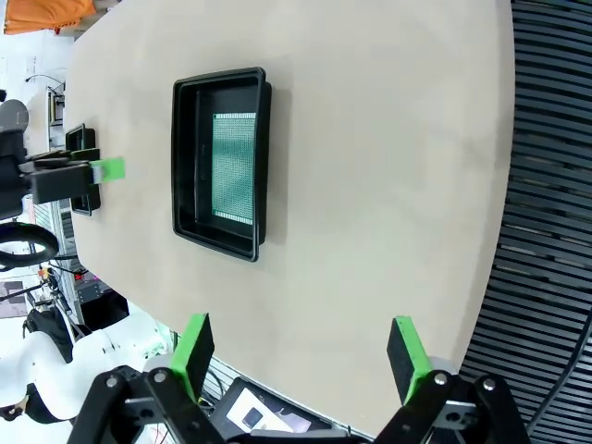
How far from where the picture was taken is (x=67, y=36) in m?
2.254

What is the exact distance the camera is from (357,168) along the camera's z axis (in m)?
0.274

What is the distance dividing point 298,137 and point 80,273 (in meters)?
1.937

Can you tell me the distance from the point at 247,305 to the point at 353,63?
0.964 ft

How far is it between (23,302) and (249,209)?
2.943 m

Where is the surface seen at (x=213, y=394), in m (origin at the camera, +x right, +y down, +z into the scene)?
(-0.214, 0.425, 0.774)

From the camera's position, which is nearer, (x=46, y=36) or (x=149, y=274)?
(x=149, y=274)

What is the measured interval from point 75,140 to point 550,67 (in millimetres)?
824

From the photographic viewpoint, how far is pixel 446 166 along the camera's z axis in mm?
231

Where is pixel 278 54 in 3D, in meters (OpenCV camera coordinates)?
(-0.016, -0.173, 0.291)

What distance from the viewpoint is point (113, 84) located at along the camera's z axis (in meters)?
0.493

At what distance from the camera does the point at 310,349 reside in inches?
13.86

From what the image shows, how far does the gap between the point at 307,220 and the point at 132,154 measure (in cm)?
34.5

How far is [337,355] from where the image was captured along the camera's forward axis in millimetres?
332

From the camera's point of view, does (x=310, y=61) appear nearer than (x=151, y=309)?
Yes

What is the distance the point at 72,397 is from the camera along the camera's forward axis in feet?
1.857

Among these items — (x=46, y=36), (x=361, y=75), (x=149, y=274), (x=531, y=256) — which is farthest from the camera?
(x=46, y=36)

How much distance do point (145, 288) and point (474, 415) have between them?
22.79 inches

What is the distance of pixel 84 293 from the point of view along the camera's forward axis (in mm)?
1631

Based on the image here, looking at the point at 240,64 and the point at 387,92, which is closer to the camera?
the point at 387,92

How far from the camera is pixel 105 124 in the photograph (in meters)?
0.530

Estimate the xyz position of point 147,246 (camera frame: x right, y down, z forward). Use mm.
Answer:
(-246, 25, 515)

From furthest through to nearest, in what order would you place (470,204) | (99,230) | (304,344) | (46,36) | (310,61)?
(46,36) → (99,230) → (304,344) → (310,61) → (470,204)
